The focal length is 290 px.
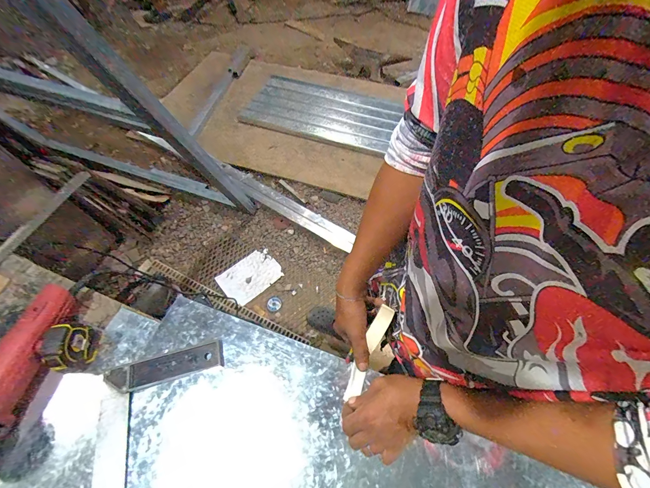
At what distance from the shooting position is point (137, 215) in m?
1.440

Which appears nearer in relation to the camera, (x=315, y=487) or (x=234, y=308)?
(x=315, y=487)

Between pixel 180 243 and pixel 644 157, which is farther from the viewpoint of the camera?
pixel 180 243

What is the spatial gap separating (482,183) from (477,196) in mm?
13

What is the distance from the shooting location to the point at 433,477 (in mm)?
422

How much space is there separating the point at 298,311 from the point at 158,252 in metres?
0.820

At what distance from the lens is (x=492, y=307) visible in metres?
0.273

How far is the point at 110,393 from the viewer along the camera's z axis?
462 millimetres

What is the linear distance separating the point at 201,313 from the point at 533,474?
22.72 inches

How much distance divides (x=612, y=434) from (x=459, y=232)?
0.677 ft

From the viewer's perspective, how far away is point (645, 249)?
0.487 ft

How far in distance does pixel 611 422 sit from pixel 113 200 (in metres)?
1.643

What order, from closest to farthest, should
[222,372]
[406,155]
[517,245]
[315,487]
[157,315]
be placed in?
[517,245] < [406,155] < [315,487] < [222,372] < [157,315]

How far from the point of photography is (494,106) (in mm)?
205

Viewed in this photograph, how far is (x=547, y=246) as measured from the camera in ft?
0.664

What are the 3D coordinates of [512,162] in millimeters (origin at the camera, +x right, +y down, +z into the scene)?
(132, -57, 204)

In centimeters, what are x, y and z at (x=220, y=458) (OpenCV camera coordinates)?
(-15.6, 32.0, 43.2)

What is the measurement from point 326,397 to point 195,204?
1.506 meters

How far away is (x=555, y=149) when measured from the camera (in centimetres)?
17.7

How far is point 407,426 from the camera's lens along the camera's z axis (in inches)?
14.86

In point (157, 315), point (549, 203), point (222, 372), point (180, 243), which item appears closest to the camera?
point (549, 203)

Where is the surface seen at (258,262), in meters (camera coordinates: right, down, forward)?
(-0.344, 0.097, 1.505)

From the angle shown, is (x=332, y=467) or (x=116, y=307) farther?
(x=116, y=307)
